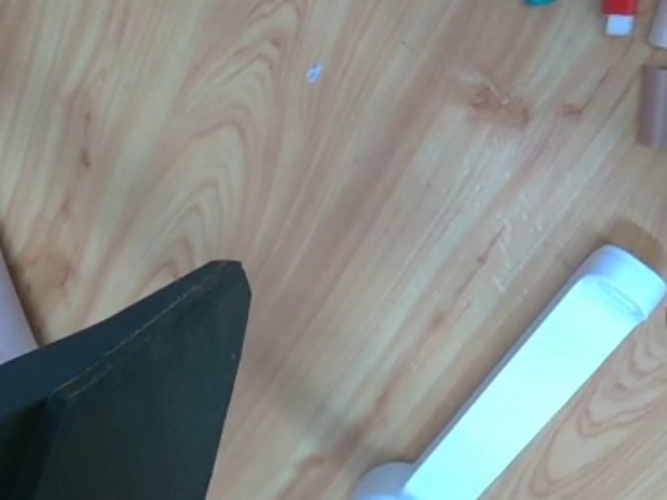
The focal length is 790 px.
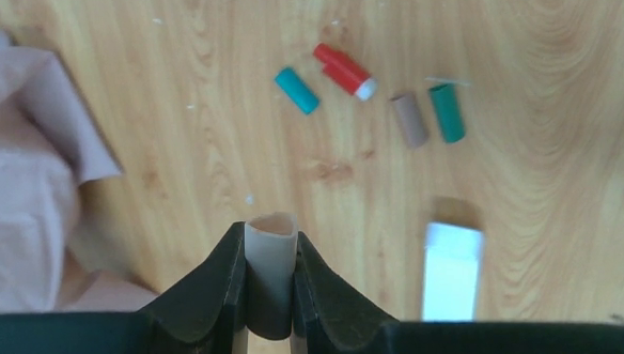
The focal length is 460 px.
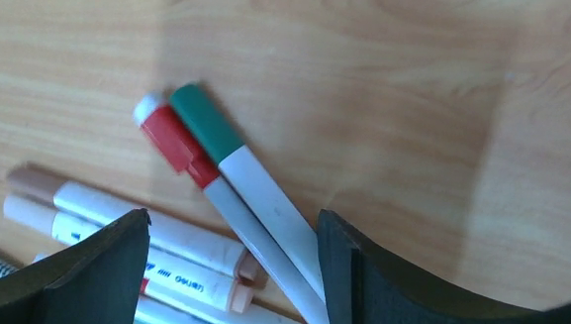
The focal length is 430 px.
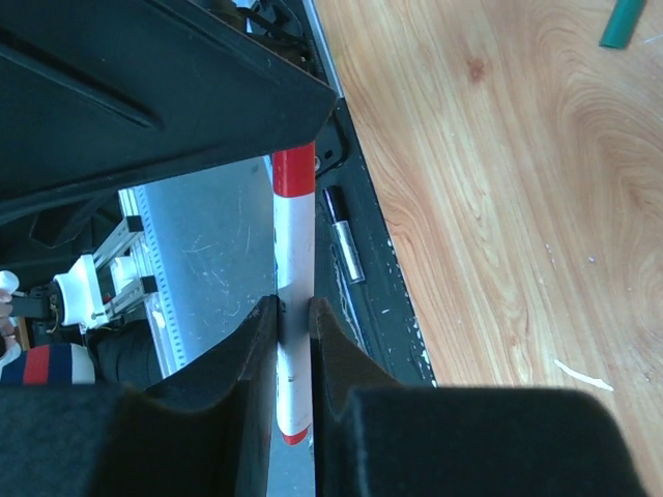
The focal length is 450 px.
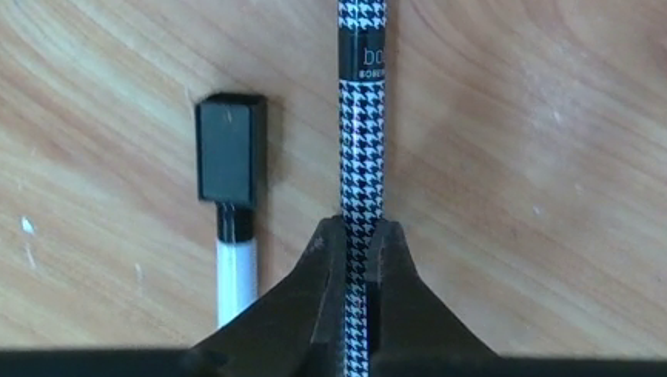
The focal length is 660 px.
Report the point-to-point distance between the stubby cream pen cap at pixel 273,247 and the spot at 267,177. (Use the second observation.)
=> approx. 23.0cm
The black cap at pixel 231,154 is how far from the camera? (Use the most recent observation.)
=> approx. 14.1cm
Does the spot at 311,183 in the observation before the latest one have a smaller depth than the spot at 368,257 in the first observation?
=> yes
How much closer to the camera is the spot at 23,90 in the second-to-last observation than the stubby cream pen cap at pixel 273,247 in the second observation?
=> 2.8cm
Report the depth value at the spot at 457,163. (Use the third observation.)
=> approx. 13.7cm
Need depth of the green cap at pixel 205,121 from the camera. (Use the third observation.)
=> approx. 15.0cm
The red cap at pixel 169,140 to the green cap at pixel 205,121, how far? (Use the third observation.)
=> approx. 1.6cm
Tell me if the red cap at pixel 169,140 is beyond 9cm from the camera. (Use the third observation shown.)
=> yes
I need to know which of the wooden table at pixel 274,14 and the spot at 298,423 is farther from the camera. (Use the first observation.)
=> the spot at 298,423
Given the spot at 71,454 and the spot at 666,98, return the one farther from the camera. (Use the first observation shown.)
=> the spot at 666,98
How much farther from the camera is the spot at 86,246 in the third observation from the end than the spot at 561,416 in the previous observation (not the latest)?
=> 6.8cm
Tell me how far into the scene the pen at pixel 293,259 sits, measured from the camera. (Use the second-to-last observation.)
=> approx. 13.4cm
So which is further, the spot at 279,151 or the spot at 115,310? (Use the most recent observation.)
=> the spot at 115,310
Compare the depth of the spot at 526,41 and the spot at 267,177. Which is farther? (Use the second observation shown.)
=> the spot at 267,177
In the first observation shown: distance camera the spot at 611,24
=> approx. 26.6cm
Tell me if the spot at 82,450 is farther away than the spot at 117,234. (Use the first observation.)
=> no
